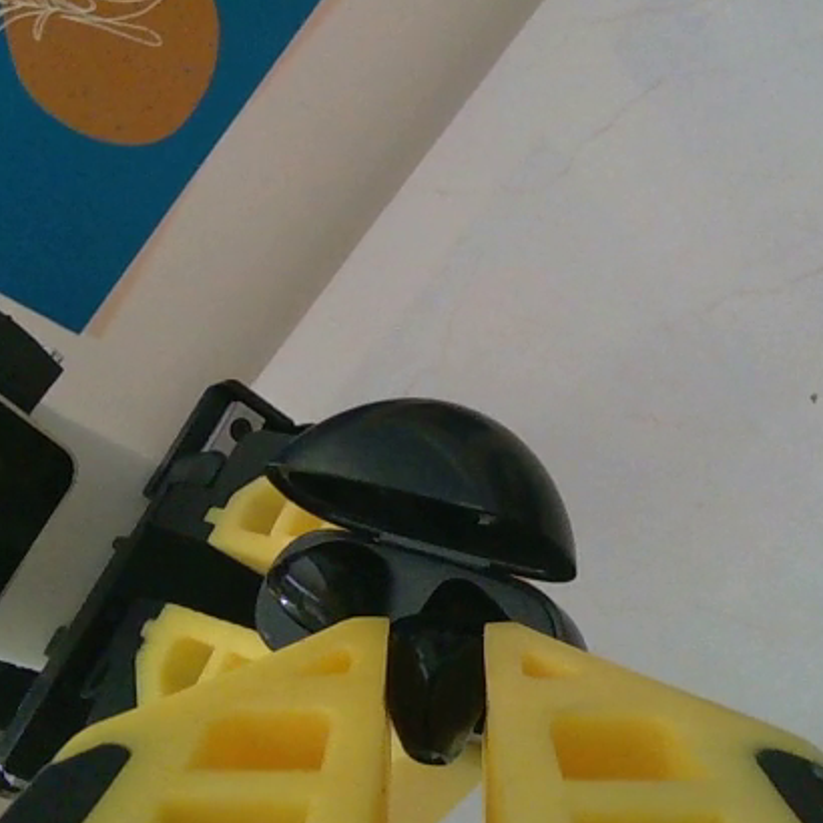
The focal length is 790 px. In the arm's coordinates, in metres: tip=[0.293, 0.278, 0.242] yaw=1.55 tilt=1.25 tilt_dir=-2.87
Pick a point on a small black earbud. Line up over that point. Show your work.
Small black earbud: pixel (434, 689)
Going straight down, the gripper lands at: (440, 662)
Gap right in the image: about 0.003 m
Gap up in the image: about -0.005 m
Image right, in the arm's axes = (cos(yaw), sin(yaw)) = (cos(1.55), sin(1.55)) = (0.021, 1.000)
Image up, in the arm's axes = (-sin(yaw), cos(yaw)) = (-1.000, 0.021)
Move = gap right * image right + gap up * image up = 0.003 * (0.021, 1.000) + (-0.005) * (-1.000, 0.021) = (0.005, 0.003) m
Target = tip + move = (0.293, 0.278) + (0.005, 0.003) = (0.298, 0.281) m
Distance to move = sqrt(0.005^2 + 0.003^2) = 0.006 m
Lined up to begin with (within 0.02 m)? 0.006 < 0.02, so yes
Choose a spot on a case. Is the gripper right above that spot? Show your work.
Case: pixel (318, 591)
Going straight down, the gripper lands at: (440, 662)
Gap right in the image: about -0.017 m
Gap up in the image: about 0.012 m
Image right, in the arm's axes = (cos(yaw), sin(yaw)) = (cos(1.55), sin(1.55)) = (0.021, 1.000)
Image up, in the arm's axes = (-sin(yaw), cos(yaw)) = (-1.000, 0.021)
Move = gap right * image right + gap up * image up = -0.017 * (0.021, 1.000) + 0.012 * (-1.000, 0.021) = (-0.012, -0.017) m
Target = tip + move = (0.293, 0.278) + (-0.012, -0.017) = (0.281, 0.261) m
Distance to move = sqrt((-0.012)^2 + (-0.017)^2) = 0.021 m
Lined up (within 0.02 m)? 0.021 >= 0.02, so no
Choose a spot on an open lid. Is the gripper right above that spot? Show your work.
Open lid: pixel (424, 480)
Going straight down, the gripper lands at: (440, 662)
Gap right in the image: about 0.005 m, ignoring height (the point only appears left of the landing spot because of the viewpoint)
Gap up in the image: about 0.020 m
Image right, in the arm's axes = (cos(yaw), sin(yaw)) = (cos(1.55), sin(1.55)) = (0.021, 1.000)
Image up, in the arm's axes = (-sin(yaw), cos(yaw)) = (-1.000, 0.021)
Move = gap right * image right + gap up * image up = 0.005 * (0.021, 1.000) + 0.020 * (-1.000, 0.021) = (-0.020, 0.005) m
Target = tip + move = (0.293, 0.278) + (-0.020, 0.005) = (0.273, 0.283) m
Distance to move = sqrt((-0.020)^2 + 0.005^2) = 0.021 m
Lined up (within 0.02 m)? 0.021 >= 0.02, so no
